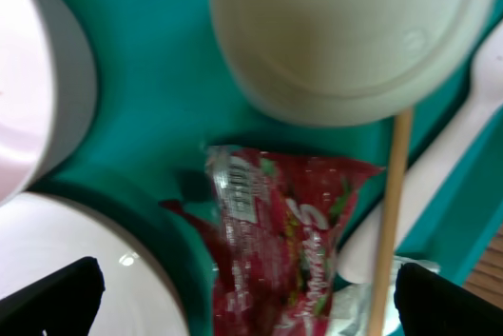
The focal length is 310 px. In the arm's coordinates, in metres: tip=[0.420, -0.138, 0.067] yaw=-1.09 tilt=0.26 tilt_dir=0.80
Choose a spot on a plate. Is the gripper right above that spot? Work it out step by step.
Plate: pixel (9, 246)
Going straight down, the gripper lands at: (257, 217)
Error right in the picture ≈ -0.146 m
Error up in the picture ≈ -0.031 m
Picture right, in the arm's axes = (cos(yaw), sin(yaw)) = (cos(-1.09), sin(-1.09)) = (0.462, -0.887)
Picture up, in the arm's axes = (-sin(yaw), cos(yaw)) = (0.887, 0.462)
Move = error right × picture right + error up × picture up = -0.146 × (0.462, -0.887) + (-0.031) × (0.887, 0.462) = (-0.095, 0.115) m
New position = tip + move = (0.420, -0.138) + (-0.095, 0.115) = (0.325, -0.023) m
Distance to move = √((-0.095)² + 0.115²) = 0.149 m
Lined up (within 0.02 m)? 0.149 ≥ 0.02, so no
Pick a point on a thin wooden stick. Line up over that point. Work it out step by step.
Thin wooden stick: pixel (402, 130)
Going straight down, the gripper lands at: (257, 217)
Error right in the picture ≈ 0.062 m
Error up in the picture ≈ 0.040 m
Picture right, in the arm's axes = (cos(yaw), sin(yaw)) = (cos(-1.09), sin(-1.09)) = (0.462, -0.887)
Picture up, in the arm's axes = (-sin(yaw), cos(yaw)) = (0.887, 0.462)
Move = error right × picture right + error up × picture up = 0.062 × (0.462, -0.887) + 0.040 × (0.887, 0.462) = (0.064, -0.037) m
New position = tip + move = (0.420, -0.138) + (0.064, -0.037) = (0.484, -0.175) m
Distance to move = √(0.064² + (-0.037)²) = 0.074 m
Lined up to begin with (within 0.02 m)? 0.074 ≥ 0.02, so no
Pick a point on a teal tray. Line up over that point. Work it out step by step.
Teal tray: pixel (174, 108)
Going straight down, the gripper lands at: (257, 217)
Error right in the picture ≈ -0.043 m
Error up in the picture ≈ 0.048 m
Picture right, in the arm's axes = (cos(yaw), sin(yaw)) = (cos(-1.09), sin(-1.09)) = (0.462, -0.887)
Picture up, in the arm's axes = (-sin(yaw), cos(yaw)) = (0.887, 0.462)
Move = error right × picture right + error up × picture up = -0.043 × (0.462, -0.887) + 0.048 × (0.887, 0.462) = (0.023, 0.060) m
New position = tip + move = (0.420, -0.138) + (0.023, 0.060) = (0.443, -0.078) m
Distance to move = √(0.023² + 0.060²) = 0.064 m
Lined up to begin with (within 0.02 m)? 0.064 ≥ 0.02, so no
